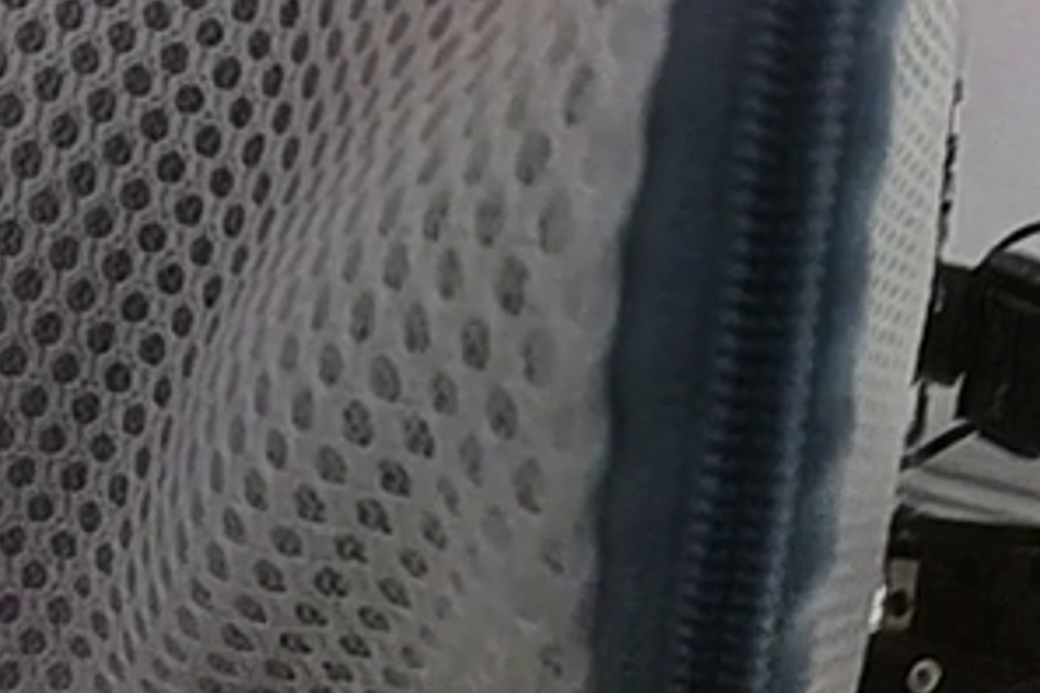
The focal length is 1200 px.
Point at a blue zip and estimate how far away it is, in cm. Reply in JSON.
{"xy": [772, 106], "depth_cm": 6.7}
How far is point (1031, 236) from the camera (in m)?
0.729
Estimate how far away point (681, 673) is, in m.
0.069
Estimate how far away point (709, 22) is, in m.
0.067
